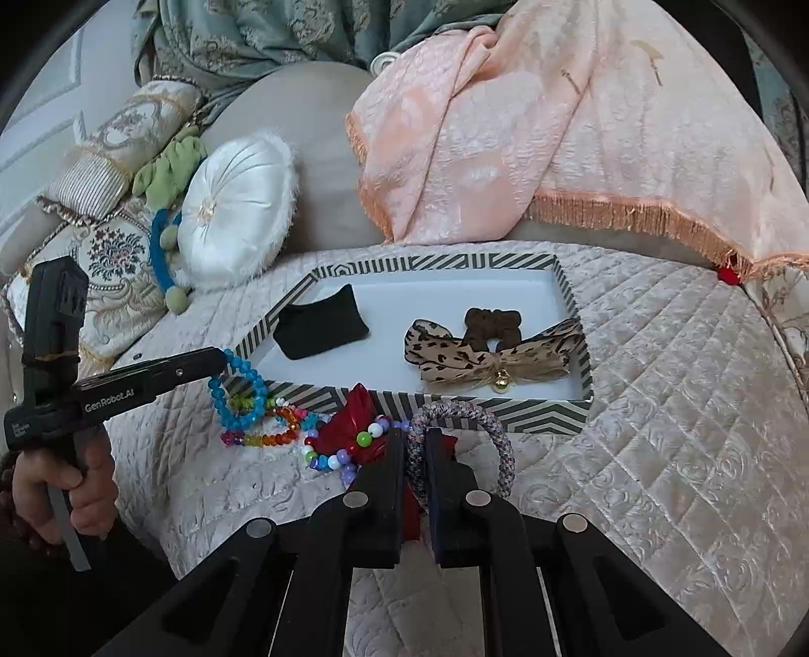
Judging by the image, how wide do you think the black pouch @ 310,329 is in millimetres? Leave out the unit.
51
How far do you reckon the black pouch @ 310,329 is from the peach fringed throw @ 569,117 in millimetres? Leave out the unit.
457
